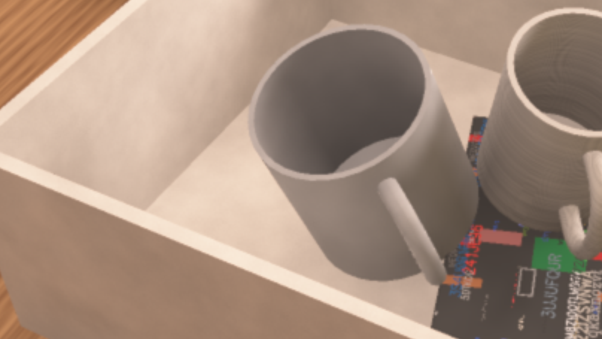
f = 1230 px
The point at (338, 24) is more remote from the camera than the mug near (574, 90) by 17.5cm.
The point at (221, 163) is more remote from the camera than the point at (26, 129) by 13.1cm.
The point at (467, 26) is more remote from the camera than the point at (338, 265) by 12.3cm.
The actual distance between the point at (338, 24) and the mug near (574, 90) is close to 21.6cm.
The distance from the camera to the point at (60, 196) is 53.0cm.
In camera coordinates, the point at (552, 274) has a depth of 59.1cm.
